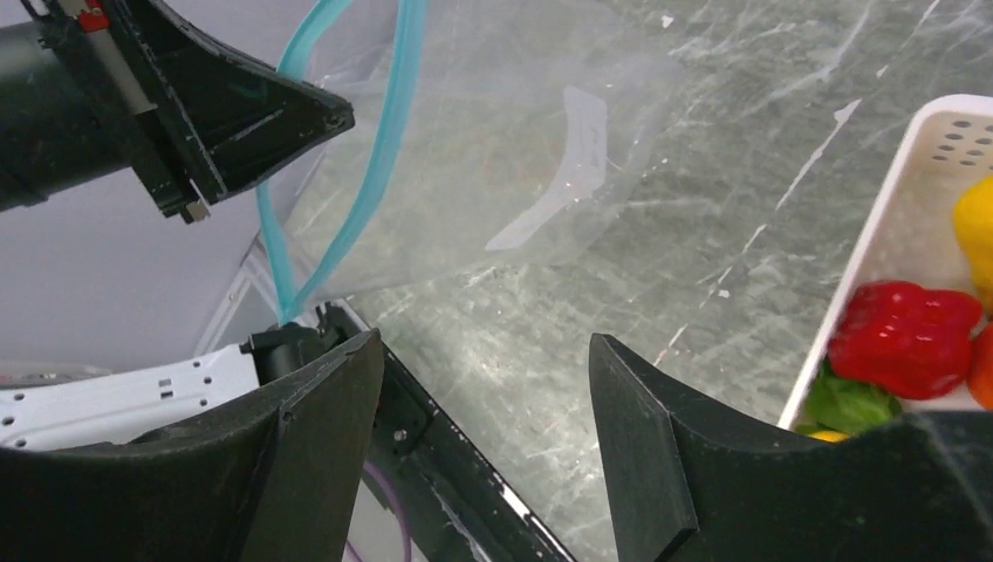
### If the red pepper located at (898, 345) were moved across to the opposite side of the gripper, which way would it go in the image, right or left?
left

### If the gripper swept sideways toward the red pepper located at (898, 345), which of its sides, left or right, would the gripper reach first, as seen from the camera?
left

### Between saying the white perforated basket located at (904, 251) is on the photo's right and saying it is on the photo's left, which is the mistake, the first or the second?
the second

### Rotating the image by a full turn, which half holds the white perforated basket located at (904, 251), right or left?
right

